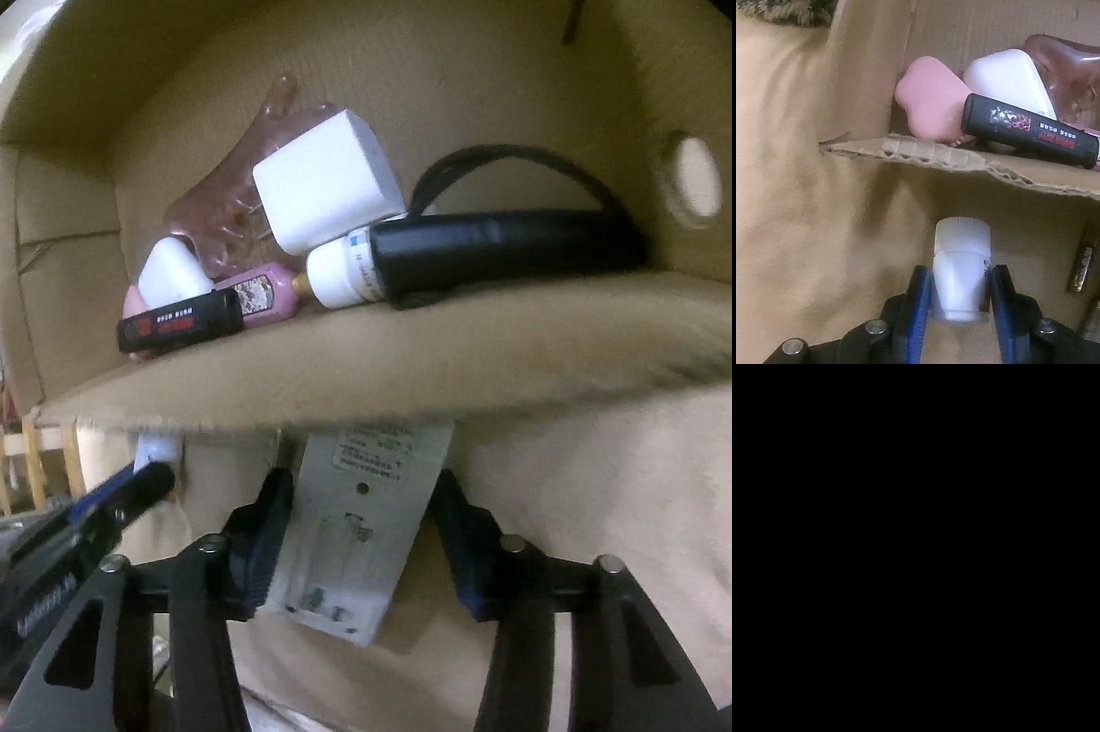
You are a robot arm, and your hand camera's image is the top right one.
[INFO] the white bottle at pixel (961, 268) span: 43 millimeters
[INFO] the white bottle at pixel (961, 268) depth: 107 millimeters
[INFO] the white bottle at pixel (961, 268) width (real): 22 millimeters
